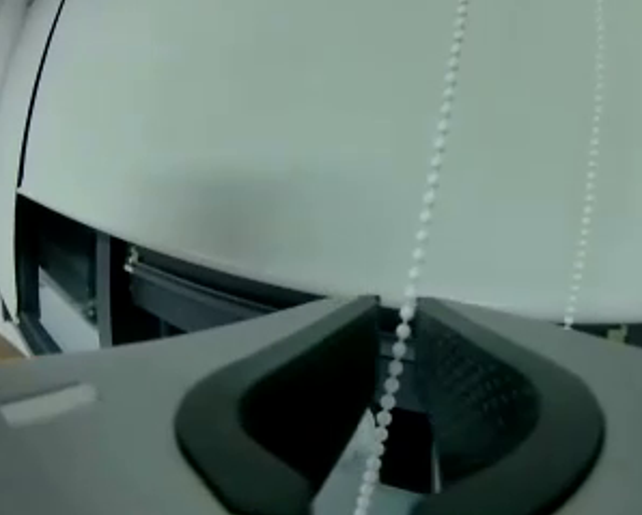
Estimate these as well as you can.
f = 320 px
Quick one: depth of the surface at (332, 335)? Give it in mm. about 88 millimetres
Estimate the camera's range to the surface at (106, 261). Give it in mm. about 683 millimetres
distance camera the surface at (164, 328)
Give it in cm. about 76.7 centimetres
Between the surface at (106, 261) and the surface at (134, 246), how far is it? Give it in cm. about 7.7 centimetres
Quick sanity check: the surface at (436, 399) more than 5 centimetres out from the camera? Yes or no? yes
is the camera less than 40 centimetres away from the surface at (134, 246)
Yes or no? no
